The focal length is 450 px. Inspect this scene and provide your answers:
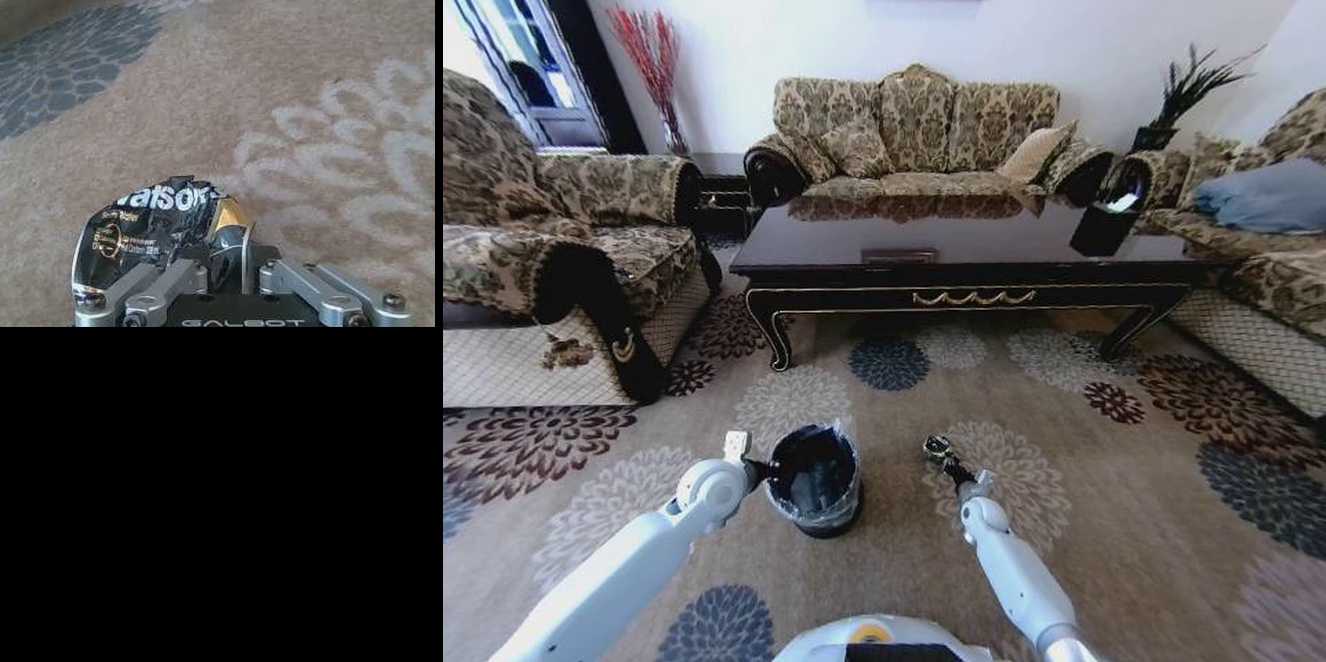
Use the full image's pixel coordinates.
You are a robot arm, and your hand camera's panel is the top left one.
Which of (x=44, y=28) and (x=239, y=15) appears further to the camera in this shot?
(x=44, y=28)

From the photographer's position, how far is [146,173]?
363 millimetres

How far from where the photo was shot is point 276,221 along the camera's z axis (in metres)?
0.283

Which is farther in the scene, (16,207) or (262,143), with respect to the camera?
(16,207)

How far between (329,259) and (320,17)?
0.306 metres

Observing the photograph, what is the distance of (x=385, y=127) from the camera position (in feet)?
1.033

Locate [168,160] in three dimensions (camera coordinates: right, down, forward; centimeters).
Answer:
(-4.0, -0.2, 36.7)

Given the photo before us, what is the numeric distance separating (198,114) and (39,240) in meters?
0.171

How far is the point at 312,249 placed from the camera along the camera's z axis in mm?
258

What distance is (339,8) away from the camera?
1.548ft

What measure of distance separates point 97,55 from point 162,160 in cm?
29.2

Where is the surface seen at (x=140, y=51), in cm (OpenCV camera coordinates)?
(-9.7, -14.3, 56.1)

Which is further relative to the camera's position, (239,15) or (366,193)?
(239,15)

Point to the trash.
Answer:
(145, 224)

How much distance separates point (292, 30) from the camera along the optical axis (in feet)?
1.534

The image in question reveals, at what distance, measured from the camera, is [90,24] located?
711 millimetres

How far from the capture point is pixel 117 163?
0.387 metres

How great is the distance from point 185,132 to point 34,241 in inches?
5.94
